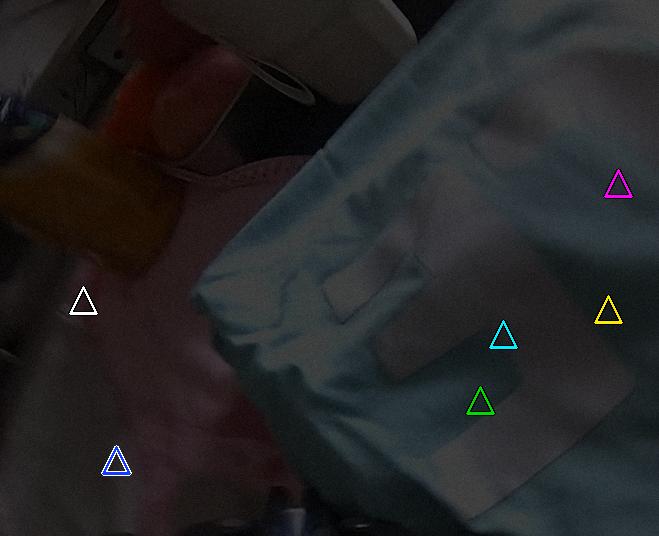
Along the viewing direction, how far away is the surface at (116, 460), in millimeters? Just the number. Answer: 284
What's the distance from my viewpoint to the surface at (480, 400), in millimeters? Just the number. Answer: 102
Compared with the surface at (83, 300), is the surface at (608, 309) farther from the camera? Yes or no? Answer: no
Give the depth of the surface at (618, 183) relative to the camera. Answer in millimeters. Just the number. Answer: 96
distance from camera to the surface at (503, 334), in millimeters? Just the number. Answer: 103
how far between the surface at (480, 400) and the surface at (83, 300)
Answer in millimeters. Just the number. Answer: 396
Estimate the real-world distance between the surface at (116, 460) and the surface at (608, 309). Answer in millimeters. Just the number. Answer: 286
